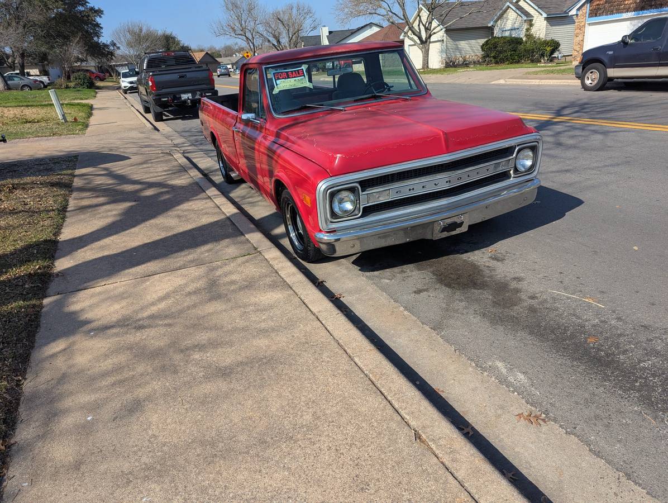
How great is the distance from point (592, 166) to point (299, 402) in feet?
19.9

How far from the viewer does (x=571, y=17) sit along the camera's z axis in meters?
40.0

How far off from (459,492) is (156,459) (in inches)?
60.6

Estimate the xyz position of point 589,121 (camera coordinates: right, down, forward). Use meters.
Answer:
(5.12, -2.60, 10.29)

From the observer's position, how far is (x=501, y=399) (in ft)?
9.77

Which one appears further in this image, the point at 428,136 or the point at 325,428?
the point at 428,136

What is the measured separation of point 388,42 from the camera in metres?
5.78

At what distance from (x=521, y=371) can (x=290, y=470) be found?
1.57 metres

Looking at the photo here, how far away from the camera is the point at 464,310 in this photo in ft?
13.0

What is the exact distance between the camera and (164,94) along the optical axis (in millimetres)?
16625

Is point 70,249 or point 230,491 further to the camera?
point 70,249

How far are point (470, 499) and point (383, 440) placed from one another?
529 mm

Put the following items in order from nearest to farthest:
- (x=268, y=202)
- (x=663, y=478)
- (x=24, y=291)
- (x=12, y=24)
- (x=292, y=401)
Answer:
(x=663, y=478) < (x=292, y=401) < (x=24, y=291) < (x=268, y=202) < (x=12, y=24)

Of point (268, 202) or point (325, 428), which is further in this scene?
point (268, 202)

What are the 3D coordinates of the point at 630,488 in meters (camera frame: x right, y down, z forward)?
(1.34, 1.07, 2.33)

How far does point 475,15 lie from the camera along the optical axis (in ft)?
150

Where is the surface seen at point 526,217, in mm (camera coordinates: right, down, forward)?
(2118, -378, 5656)

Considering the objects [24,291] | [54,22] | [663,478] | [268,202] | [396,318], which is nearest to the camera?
[663,478]

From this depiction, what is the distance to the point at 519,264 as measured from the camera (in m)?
4.60

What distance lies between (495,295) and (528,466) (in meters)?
1.79

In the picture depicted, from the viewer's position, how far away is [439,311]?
3971mm

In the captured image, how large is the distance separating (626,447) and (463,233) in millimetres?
3109

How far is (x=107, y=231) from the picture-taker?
6.29 meters
